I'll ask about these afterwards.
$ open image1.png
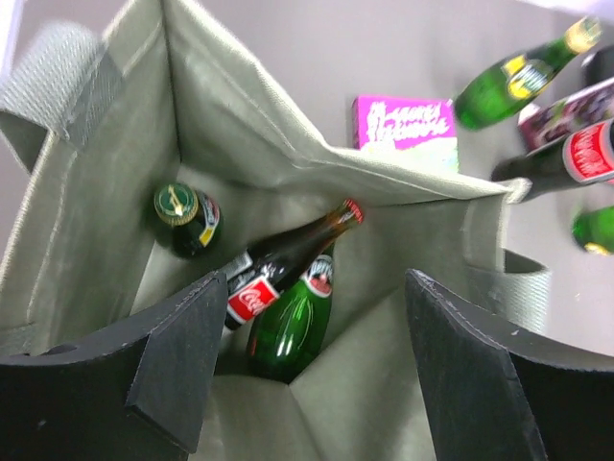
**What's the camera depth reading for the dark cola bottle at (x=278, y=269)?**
36.4 cm.

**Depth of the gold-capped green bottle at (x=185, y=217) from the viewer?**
25.6 cm.

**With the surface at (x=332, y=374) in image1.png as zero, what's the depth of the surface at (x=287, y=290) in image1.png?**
9.6 cm.

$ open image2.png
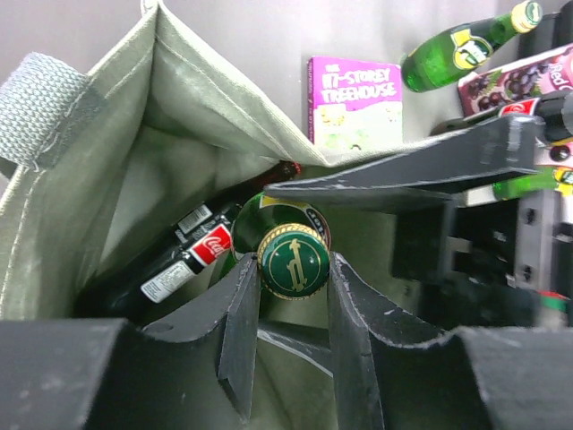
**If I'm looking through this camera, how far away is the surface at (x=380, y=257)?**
25.8 cm.

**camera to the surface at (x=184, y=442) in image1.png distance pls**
10.1 cm.

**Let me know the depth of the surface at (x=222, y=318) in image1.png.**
14.1 cm.

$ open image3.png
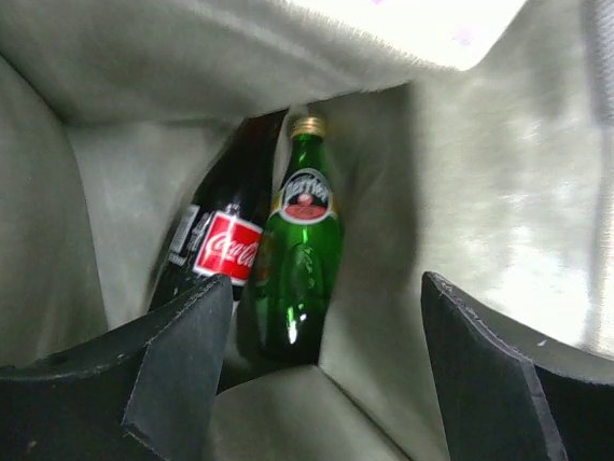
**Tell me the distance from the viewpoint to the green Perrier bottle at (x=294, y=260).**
30.1 cm.

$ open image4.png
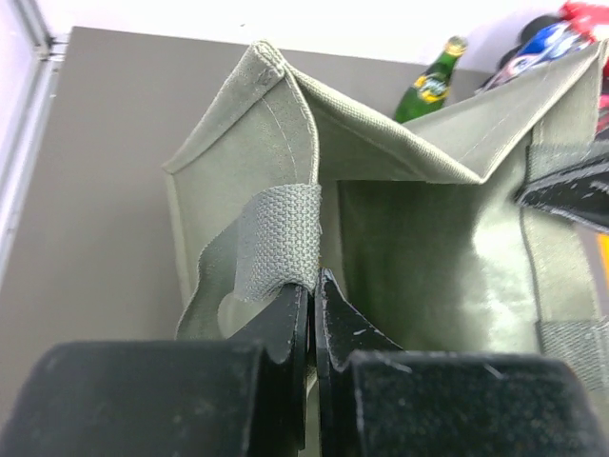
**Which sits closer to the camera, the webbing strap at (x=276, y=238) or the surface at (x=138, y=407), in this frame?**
The surface at (x=138, y=407).

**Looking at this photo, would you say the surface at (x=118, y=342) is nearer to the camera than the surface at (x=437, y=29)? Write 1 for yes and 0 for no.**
1

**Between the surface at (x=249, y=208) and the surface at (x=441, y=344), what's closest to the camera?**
The surface at (x=249, y=208).

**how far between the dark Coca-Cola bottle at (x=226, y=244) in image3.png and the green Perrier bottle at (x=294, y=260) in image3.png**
5.0 cm.

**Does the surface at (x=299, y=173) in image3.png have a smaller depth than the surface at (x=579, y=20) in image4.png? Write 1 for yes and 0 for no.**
1

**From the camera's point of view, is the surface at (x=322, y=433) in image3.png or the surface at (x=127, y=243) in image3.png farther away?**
The surface at (x=127, y=243) in image3.png.

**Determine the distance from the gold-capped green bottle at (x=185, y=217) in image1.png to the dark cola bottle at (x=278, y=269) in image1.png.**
12.9 cm.

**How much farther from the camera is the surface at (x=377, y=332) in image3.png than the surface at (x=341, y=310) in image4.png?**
10.5 cm.

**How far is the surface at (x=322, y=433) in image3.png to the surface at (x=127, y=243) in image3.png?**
21.2 cm.

